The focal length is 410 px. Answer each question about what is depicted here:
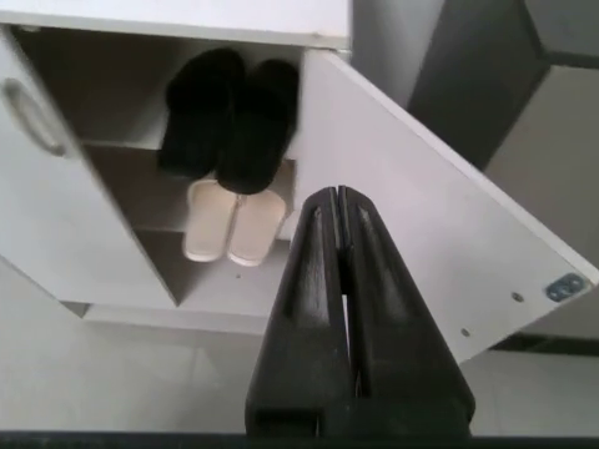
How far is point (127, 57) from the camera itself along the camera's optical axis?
2.008 feet

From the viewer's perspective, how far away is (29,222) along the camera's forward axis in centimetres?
66.1

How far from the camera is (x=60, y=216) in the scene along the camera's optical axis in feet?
2.102

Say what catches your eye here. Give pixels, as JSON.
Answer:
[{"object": "door", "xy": [436, 237]}, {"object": "black slippers", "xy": [224, 112]}]

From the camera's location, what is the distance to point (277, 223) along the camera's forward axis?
2.359 ft

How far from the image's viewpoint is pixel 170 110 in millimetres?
559

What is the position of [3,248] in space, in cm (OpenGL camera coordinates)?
(-53.7, -4.4, -74.1)

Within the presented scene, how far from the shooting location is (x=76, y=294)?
0.918 meters

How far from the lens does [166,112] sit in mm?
595

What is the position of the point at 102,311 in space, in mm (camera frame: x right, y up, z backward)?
(-492, -217, -1022)

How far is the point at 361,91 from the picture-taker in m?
0.326
